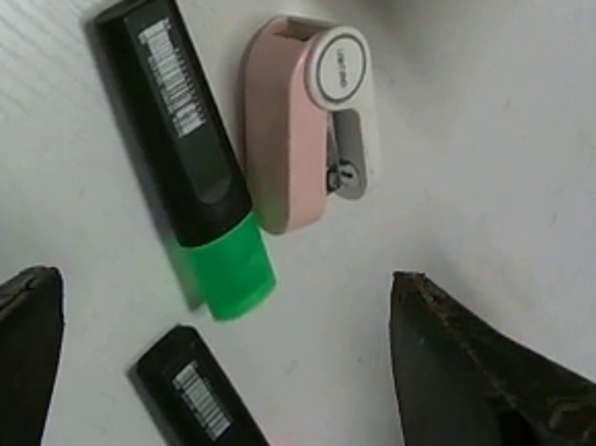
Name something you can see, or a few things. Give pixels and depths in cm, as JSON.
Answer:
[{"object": "green cap", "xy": [231, 272], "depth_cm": 25.0}]

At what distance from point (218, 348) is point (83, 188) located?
0.084m

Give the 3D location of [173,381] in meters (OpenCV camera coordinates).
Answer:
(-0.039, 0.049, 0.253)

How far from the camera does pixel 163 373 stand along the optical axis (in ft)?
0.823

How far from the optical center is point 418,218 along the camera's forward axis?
1.118 ft

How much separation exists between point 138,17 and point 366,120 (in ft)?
0.275

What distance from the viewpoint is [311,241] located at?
297 mm

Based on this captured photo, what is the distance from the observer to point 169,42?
214 millimetres

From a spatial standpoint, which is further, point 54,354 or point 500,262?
point 500,262

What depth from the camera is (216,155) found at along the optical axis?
23.4cm

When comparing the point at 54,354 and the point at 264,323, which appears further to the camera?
the point at 264,323

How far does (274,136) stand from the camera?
0.246 meters

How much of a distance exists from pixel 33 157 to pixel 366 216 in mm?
145

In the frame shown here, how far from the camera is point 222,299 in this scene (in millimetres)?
254

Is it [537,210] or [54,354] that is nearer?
[54,354]

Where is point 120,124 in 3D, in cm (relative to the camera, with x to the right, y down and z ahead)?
(-5.0, -2.8, 22.5)

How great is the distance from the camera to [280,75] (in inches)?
9.37

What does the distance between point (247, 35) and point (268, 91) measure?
0.020 m
